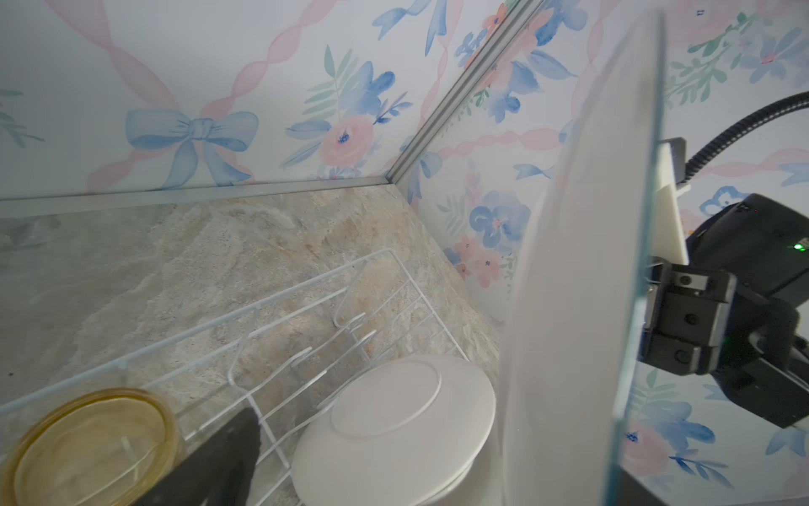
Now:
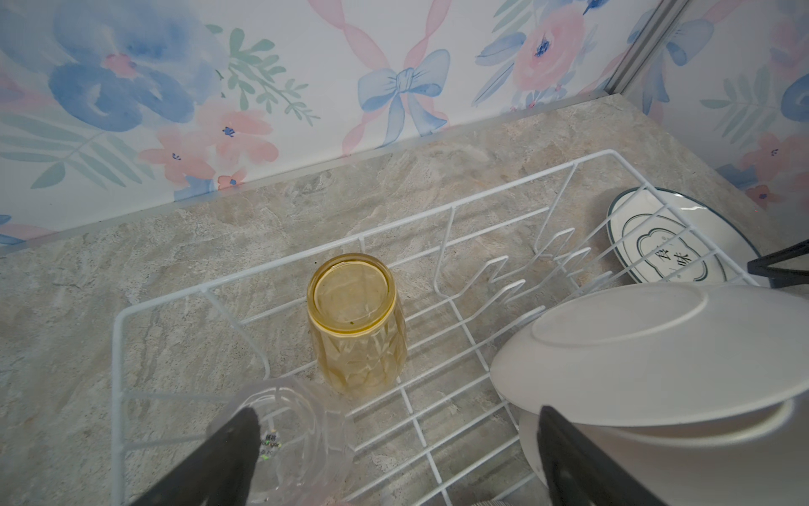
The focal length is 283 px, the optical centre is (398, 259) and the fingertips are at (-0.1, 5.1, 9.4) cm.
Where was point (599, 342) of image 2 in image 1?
[383, 434]
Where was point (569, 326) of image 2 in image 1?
[362, 415]
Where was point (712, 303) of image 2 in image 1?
[443, 383]
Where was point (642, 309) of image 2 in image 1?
[407, 392]
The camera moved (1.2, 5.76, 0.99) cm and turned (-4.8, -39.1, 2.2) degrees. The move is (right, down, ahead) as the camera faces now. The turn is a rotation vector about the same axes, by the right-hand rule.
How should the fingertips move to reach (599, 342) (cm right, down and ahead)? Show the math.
In image 1: (383, 434)
Lens distortion: small, but non-square pixels can throw off triangulation
Depth ≈ 18.2 cm
Right of the camera ≈ 13.0 cm
Down from the camera ≈ 4.9 cm
Offset = (right, down, depth) − fingertips = (13.0, 4.9, 18.2) − (-0.1, 5.1, 9.4) = (13.1, -0.2, 8.8) cm
Between the fingers? no
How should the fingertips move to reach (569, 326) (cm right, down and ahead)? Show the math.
In image 1: (362, 415)
Lens distortion: small, but non-square pixels can throw off triangulation
Depth ≈ 21.9 cm
Right of the camera ≈ 13.3 cm
Down from the camera ≈ 4.8 cm
Offset = (right, down, depth) − fingertips = (13.3, 4.8, 21.9) − (-0.1, 5.1, 9.4) = (13.4, -0.3, 12.5) cm
Between the fingers? no
